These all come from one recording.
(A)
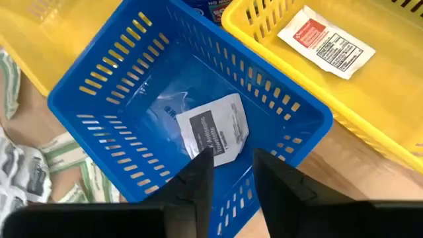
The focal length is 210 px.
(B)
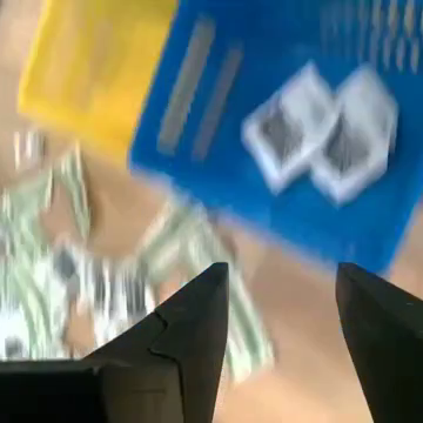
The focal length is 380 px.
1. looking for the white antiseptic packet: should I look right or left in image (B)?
Right.
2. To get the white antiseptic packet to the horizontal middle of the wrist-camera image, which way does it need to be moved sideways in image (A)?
Left.
